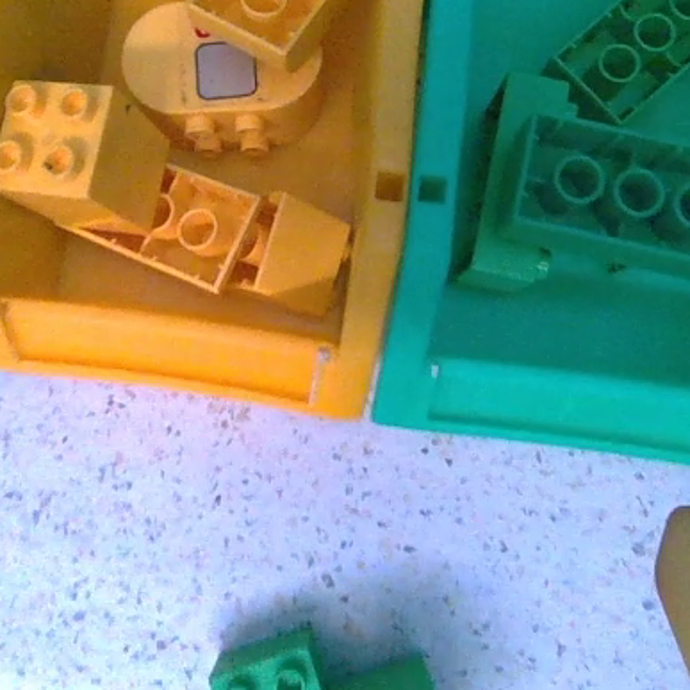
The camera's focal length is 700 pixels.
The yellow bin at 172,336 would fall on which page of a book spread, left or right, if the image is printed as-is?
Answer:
left
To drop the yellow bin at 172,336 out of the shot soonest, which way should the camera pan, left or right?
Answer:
right
